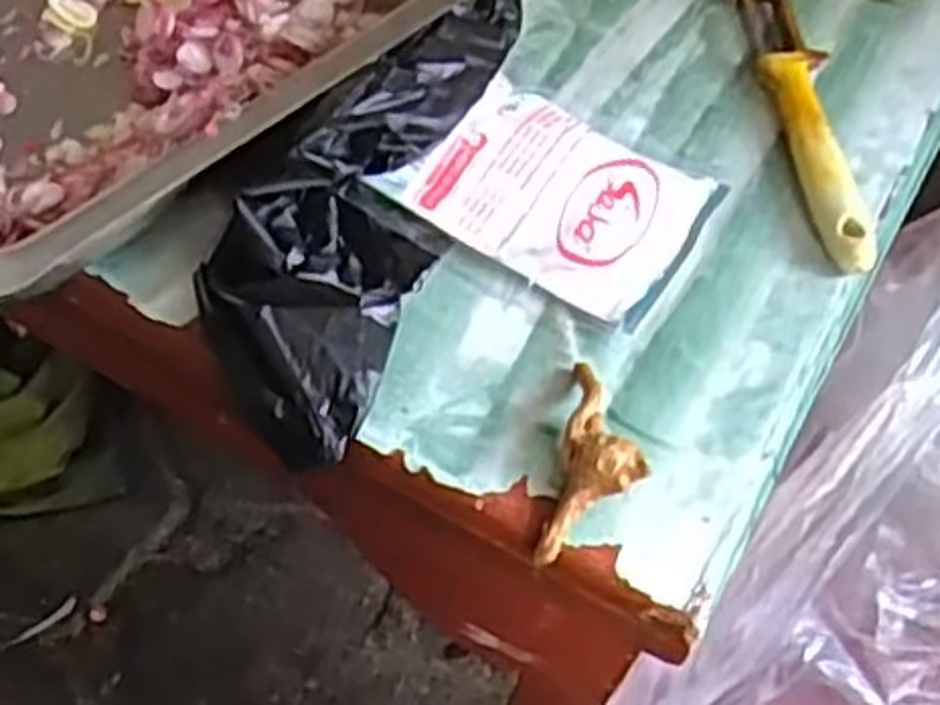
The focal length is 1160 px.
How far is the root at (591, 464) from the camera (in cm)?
38.7
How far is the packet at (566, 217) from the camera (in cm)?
45.6
